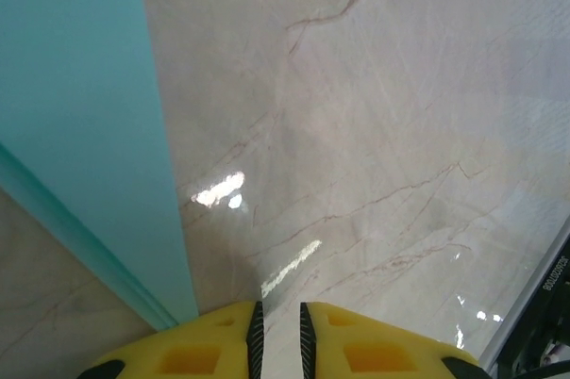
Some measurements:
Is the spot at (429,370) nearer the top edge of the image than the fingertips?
No.
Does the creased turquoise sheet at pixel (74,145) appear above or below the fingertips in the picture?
Above.
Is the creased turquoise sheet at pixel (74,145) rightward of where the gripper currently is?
No.
